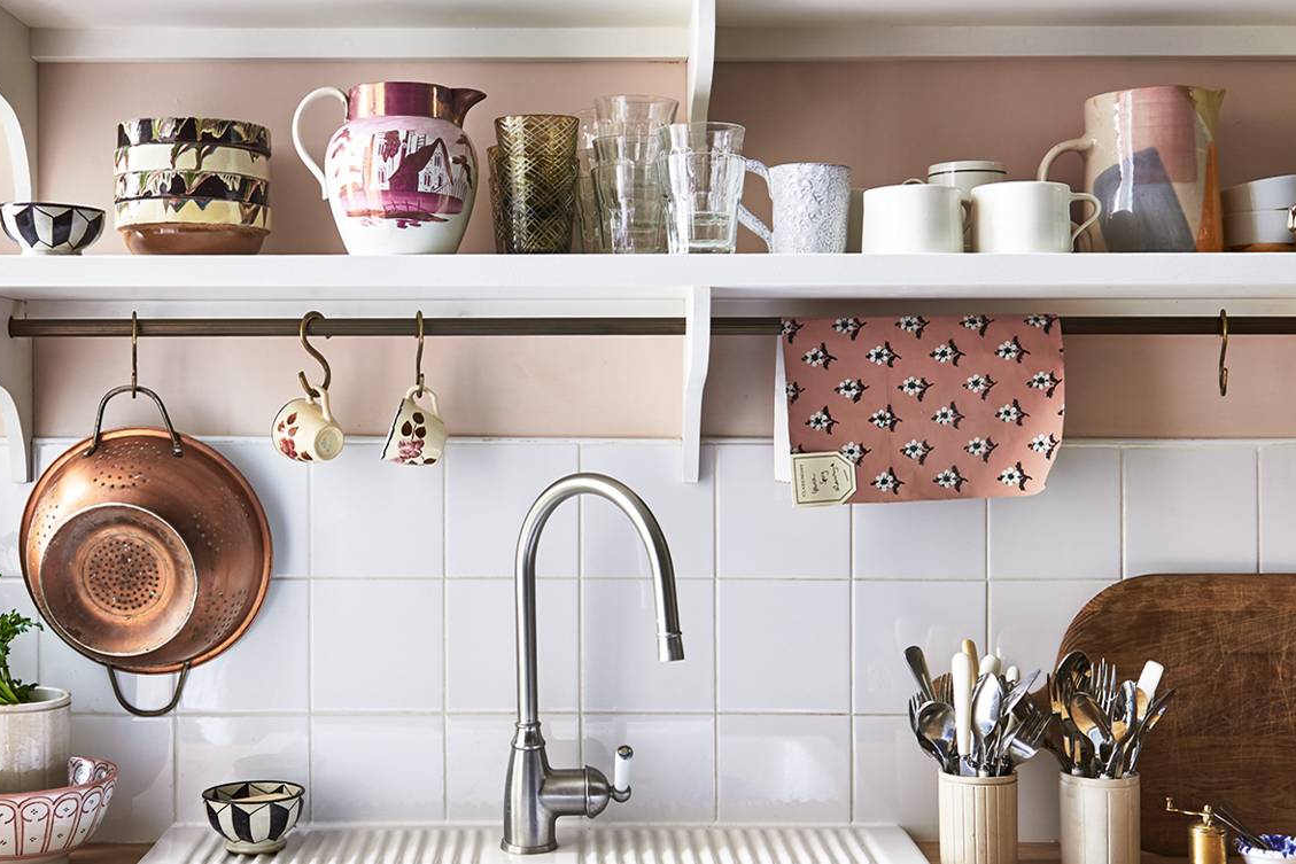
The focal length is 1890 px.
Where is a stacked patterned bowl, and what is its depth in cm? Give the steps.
Position in the image: (192, 185)
Edges: (116, 179), (266, 192)
Span in pixels = √((266 - 116)² + (192 - 179)²) = 151 px
Actual span ≈ 13.6 cm
Depth = focal length · actual span / span in pixels = 1890 · 13.6 / 151 = 170.2 cm
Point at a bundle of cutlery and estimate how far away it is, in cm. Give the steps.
Position in the image: (975, 714)
Edges: (905, 656), (1040, 750)
Span in pixels = √((1040 - 905)² + (750 - 656)²) = 165 px
Actual span ≈ 15.2 cm
Depth = focal length · actual span / span in pixels = 1890 · 15.2 / 165 = 174.1 cm
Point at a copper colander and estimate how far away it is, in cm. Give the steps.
Position in the image: (142, 554)
Edges: (95, 412), (202, 663)
Span in pixels = √((202 - 95)² + (663 - 412)²) = 273 px
Actual span ≈ 26.4 cm
Depth = focal length · actual span / span in pixels = 1890 · 26.4 / 273 = 182.8 cm
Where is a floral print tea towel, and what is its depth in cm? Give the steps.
Position in the image: (928, 401)
Edges: (785, 387), (1063, 413)
Span in pixels = √((1063 - 785)² + (413 - 387)²) = 279 px
Actual span ≈ 26.6 cm
Depth = focal length · actual span / span in pixels = 1890 · 26.6 / 279 = 180.2 cm
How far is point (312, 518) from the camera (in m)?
1.86
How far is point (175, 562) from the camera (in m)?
1.83
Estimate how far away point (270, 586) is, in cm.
186.4
